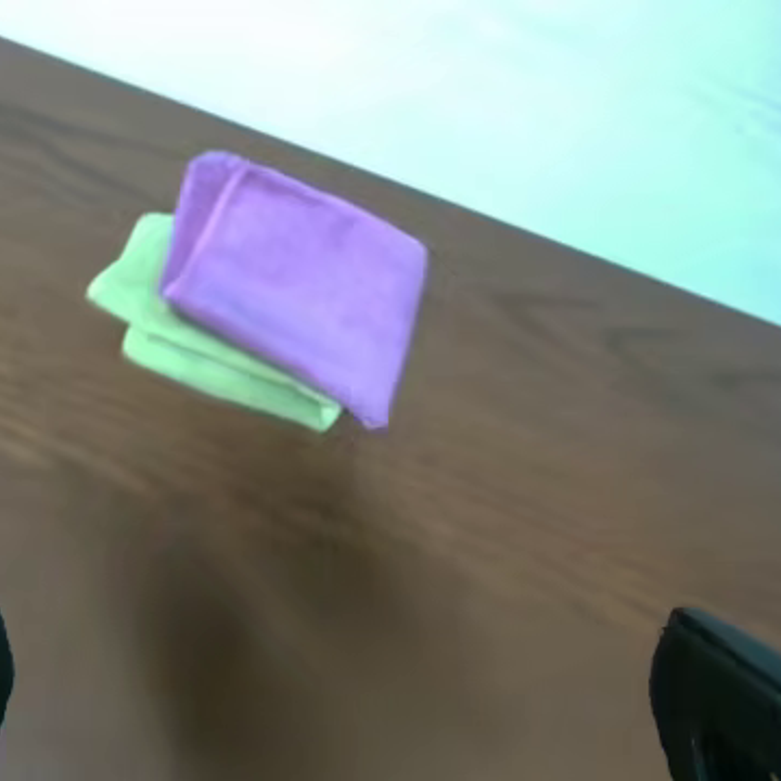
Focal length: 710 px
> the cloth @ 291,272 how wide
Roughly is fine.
15 cm
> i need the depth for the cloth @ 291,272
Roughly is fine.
40 cm
